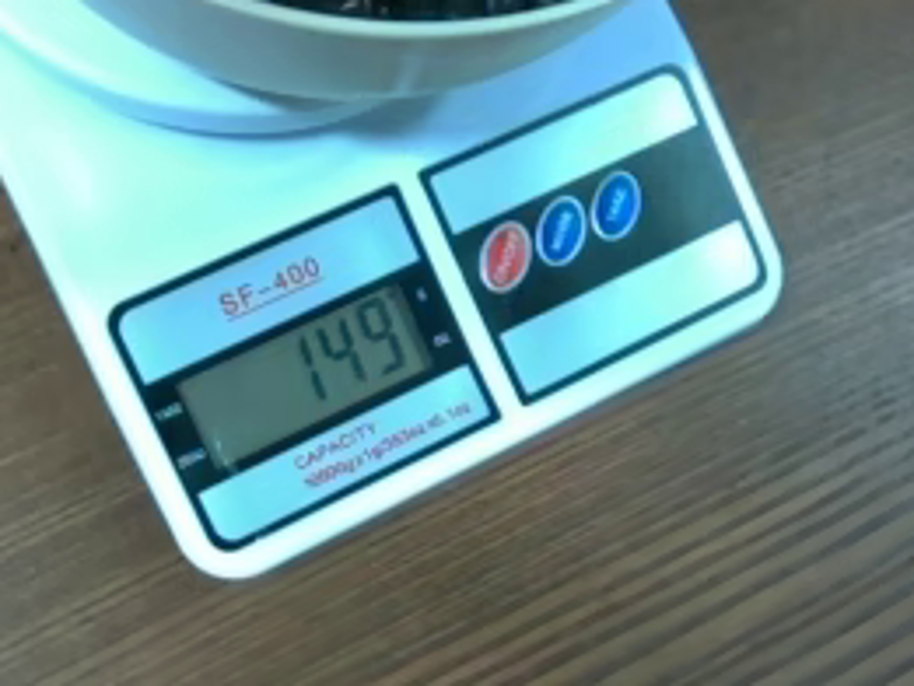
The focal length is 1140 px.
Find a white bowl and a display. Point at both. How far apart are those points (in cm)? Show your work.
White bowl: pixel (274, 50), depth ≈ 17.4 cm
Display: pixel (344, 355), depth ≈ 24.1 cm
Offset across the image ≈ 4.3 cm
Depth offset = 24.1 - 17.4 = 6.7 cm
Distance = √(offset across the image² + depth offset²) = √(4.3² + 6.7²) = 8.0 cm
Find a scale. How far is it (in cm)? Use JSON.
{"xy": [376, 281], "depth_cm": 24.2}
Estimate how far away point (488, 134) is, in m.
0.248
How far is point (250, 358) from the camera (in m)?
0.236
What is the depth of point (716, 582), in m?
0.270
